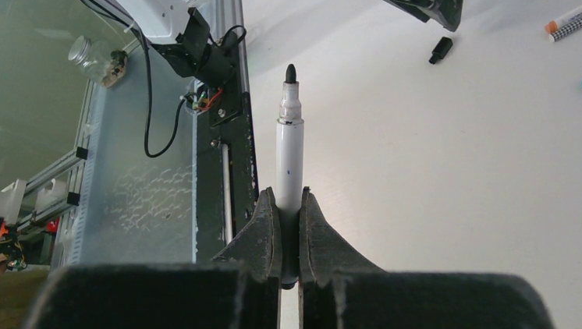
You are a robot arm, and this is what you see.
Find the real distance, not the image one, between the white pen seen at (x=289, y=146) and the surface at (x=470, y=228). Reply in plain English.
It comes to 0.289 m.
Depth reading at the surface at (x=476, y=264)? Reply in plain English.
Maybe 0.313 m.
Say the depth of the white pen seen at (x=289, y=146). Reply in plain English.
I'd estimate 0.106 m.
